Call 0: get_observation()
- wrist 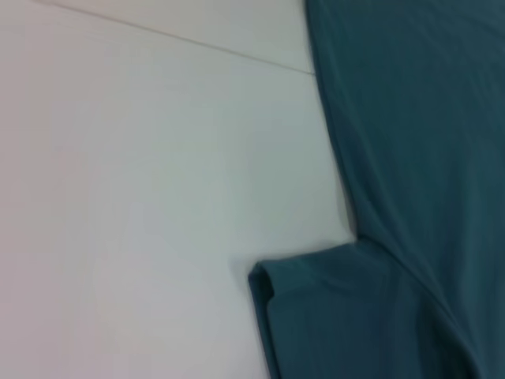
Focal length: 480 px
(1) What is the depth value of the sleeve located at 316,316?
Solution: 9.5 in
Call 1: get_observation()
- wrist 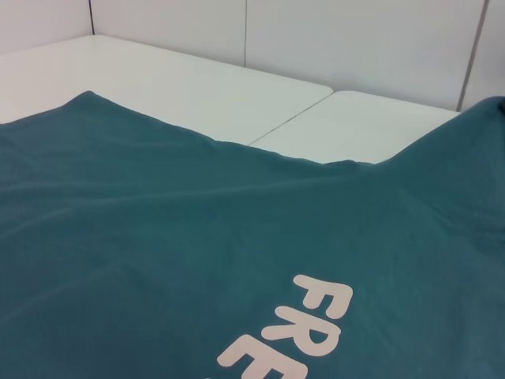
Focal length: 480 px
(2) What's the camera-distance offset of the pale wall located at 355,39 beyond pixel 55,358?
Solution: 18.3 in
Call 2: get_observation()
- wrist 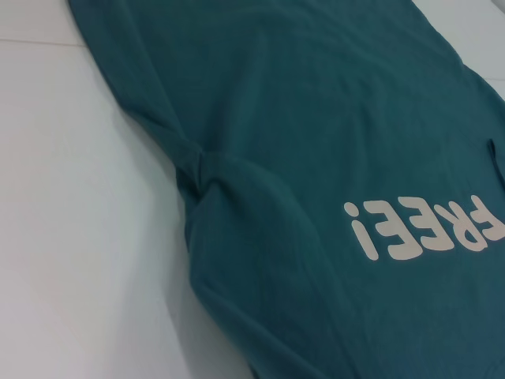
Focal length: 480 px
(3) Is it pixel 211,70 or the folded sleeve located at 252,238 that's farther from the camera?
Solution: pixel 211,70
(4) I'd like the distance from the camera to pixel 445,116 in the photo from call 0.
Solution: 14.9 in
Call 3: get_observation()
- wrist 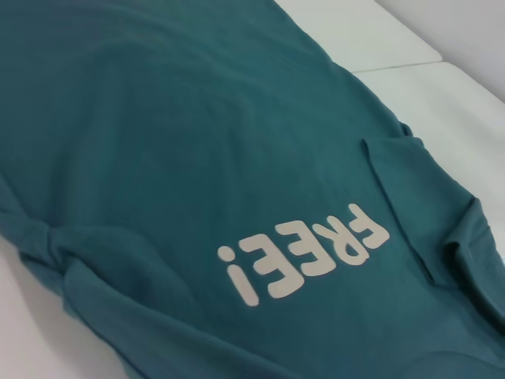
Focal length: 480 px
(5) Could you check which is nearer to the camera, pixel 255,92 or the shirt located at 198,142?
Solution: the shirt located at 198,142
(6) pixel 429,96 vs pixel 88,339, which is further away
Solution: pixel 429,96
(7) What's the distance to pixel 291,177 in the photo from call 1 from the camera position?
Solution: 20.0 in
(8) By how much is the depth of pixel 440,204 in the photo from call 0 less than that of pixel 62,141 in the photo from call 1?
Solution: 10.3 in
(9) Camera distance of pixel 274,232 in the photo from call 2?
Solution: 12.3 in
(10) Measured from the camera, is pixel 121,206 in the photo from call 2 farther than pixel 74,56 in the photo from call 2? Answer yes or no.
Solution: no
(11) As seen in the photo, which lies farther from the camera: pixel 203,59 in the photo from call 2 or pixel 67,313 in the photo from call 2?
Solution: pixel 203,59 in the photo from call 2
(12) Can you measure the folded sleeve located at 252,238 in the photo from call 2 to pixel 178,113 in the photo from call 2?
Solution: 4.8 in
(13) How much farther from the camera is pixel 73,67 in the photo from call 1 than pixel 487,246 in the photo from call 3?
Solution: 15.3 in
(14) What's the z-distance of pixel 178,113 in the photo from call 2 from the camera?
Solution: 14.4 in
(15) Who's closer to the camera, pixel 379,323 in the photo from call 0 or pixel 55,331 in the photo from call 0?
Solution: pixel 55,331 in the photo from call 0
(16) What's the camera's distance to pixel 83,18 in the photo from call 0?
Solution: 11.5 in
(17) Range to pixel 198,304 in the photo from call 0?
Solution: 8.7 in
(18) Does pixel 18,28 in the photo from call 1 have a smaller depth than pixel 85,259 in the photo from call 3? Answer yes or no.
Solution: no
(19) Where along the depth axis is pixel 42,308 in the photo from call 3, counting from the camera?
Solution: 11.1 in
